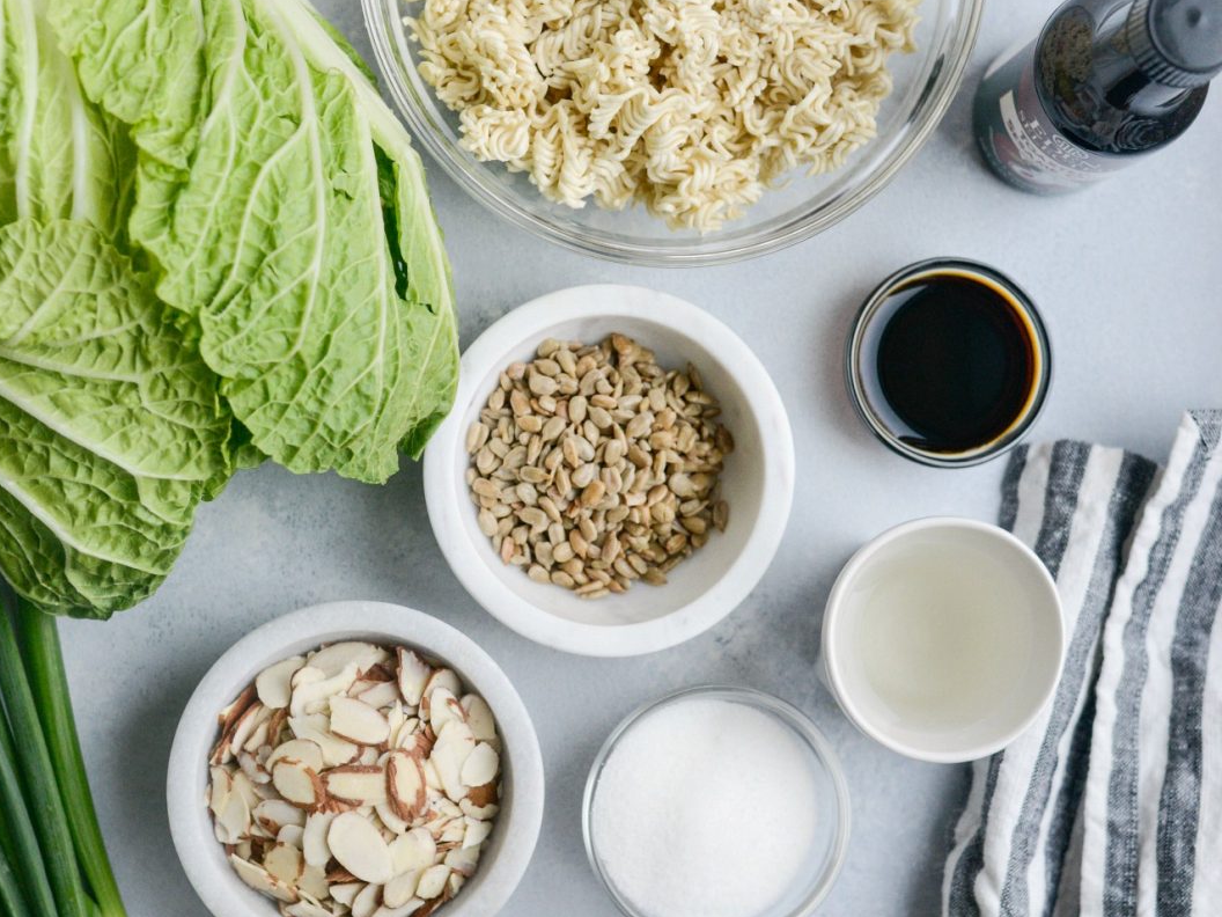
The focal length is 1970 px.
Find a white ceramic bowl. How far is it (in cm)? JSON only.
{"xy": [258, 907], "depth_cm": 62.0}
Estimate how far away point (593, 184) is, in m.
0.611
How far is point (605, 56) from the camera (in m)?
0.590
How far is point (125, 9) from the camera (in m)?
0.512
